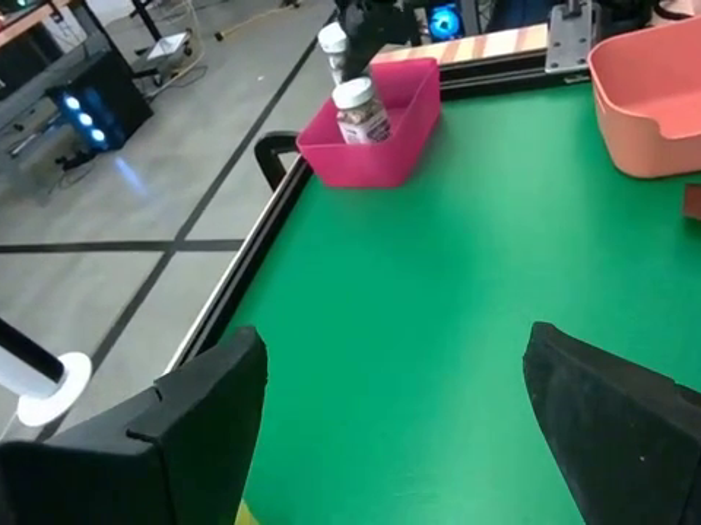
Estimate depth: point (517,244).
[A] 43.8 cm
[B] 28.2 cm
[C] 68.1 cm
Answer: [A]
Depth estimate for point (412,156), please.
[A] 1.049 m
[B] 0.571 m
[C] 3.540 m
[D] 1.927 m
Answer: [B]
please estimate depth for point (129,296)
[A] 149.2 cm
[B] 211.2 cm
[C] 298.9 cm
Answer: [B]
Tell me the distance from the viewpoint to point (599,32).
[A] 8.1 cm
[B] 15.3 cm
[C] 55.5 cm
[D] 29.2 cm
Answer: [C]
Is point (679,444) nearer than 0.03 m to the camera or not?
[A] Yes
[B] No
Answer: [B]
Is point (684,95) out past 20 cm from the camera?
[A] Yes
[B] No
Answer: [A]
